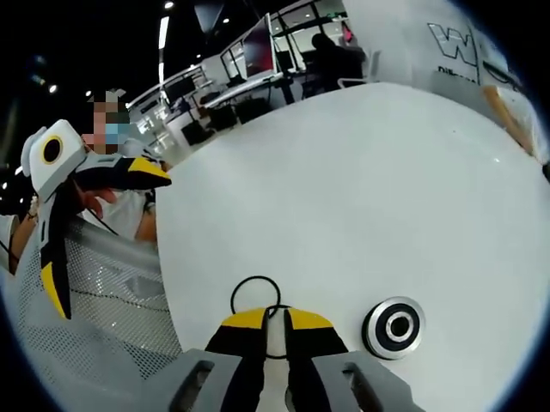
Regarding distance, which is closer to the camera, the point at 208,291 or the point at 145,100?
the point at 208,291

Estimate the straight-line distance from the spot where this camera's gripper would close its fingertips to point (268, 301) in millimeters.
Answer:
14

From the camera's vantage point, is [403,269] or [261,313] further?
[403,269]

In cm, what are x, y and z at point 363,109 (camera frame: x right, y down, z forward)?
(22.0, -27.9, 35.9)

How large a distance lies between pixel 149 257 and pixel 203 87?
3954 mm

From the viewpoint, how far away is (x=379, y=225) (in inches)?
5.87

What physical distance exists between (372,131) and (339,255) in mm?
257

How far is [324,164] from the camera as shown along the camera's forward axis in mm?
233

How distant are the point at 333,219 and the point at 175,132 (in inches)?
144.20

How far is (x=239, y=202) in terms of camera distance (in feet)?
0.741

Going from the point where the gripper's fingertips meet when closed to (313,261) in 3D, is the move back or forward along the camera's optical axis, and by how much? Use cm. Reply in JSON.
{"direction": "forward", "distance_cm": 2.2}

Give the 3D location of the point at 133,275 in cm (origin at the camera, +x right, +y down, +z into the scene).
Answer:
(-18.0, 7.1, 16.7)

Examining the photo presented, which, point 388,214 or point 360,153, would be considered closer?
point 388,214

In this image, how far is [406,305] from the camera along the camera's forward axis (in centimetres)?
8.3

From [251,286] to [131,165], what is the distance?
0.526 ft

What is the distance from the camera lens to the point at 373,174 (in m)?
0.195

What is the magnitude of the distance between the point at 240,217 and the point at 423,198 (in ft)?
0.693

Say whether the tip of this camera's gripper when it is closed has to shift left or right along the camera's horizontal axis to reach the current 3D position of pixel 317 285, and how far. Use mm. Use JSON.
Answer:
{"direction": "right", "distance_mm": 27}

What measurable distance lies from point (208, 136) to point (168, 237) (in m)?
3.501

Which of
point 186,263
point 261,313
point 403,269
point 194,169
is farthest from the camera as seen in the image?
point 194,169

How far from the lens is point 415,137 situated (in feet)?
0.752

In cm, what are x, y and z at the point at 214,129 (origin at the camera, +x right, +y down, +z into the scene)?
(-124.4, -180.1, 313.6)

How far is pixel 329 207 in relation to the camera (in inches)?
7.12

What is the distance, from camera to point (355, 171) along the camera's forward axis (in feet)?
0.679

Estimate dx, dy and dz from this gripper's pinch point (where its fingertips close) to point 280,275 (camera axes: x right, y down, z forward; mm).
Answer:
(-1, -15, 21)

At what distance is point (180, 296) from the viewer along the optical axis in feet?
0.511

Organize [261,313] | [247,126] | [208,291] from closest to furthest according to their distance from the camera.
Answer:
1. [261,313]
2. [208,291]
3. [247,126]
